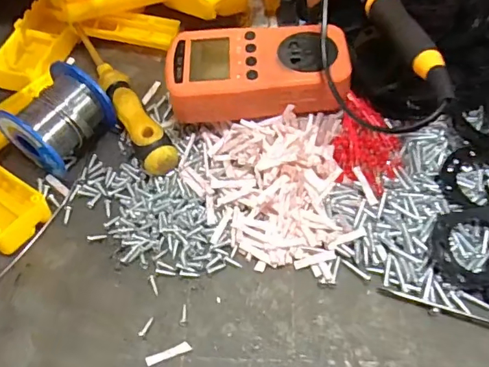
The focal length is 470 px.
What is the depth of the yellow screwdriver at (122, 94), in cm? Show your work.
Opposite edges: (73, 25), (170, 171)
Actual size across the line of sight ≈ 14.2 cm
Size in the image = √((170 - 73)² + (171 - 25)²) = 175 px
Distance = focal length · actual size / size in the image = 470 · 14.2 / 175 = 38.1 cm
